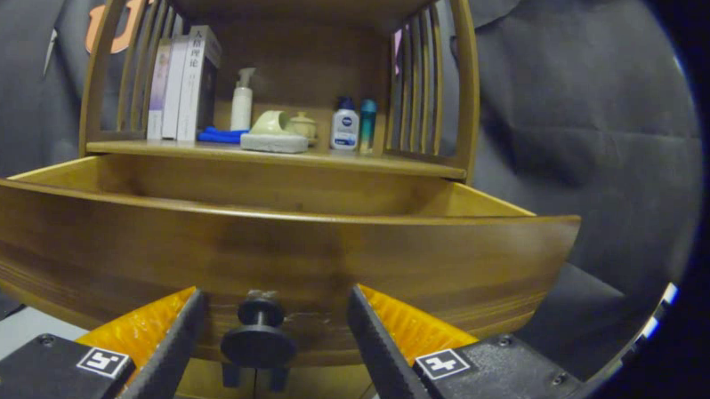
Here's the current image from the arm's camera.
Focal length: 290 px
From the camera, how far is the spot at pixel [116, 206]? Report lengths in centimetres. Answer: Maybe 10.8 centimetres.
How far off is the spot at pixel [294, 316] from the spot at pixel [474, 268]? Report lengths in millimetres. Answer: They're about 123 millimetres apart.
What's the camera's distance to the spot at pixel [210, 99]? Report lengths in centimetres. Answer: Roughly 53.0 centimetres from the viewpoint.
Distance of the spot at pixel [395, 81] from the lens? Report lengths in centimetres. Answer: Approximately 64.6 centimetres.
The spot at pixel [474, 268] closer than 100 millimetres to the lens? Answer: No.
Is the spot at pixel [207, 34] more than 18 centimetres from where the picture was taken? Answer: Yes.
